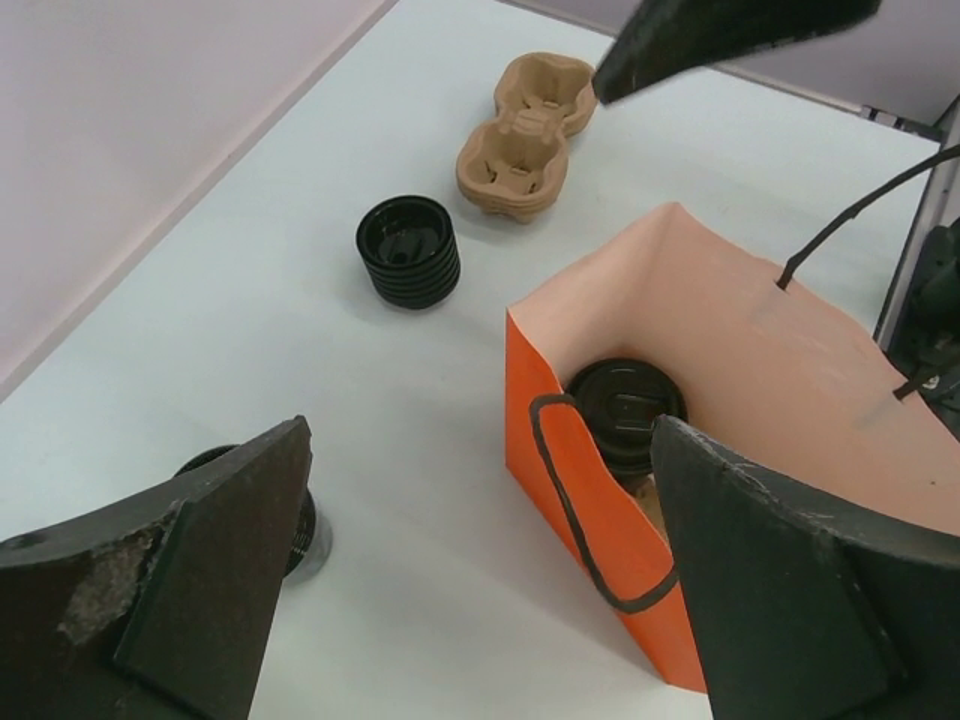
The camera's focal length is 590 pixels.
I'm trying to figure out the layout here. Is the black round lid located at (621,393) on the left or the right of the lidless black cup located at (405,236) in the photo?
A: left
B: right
B

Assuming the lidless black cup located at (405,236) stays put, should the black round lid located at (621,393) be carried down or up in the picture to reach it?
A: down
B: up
B

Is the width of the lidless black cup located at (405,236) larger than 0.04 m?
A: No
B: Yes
B

